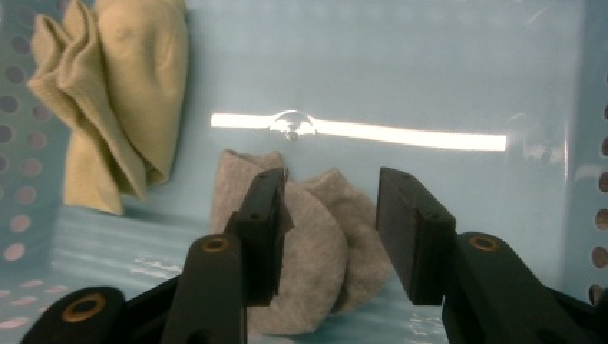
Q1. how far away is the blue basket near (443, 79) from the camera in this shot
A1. 6.0 inches.

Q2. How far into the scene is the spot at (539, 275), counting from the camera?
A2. 5.5 inches.

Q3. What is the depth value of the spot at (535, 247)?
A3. 5.5 inches.

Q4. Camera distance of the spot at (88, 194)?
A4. 5.9 inches.

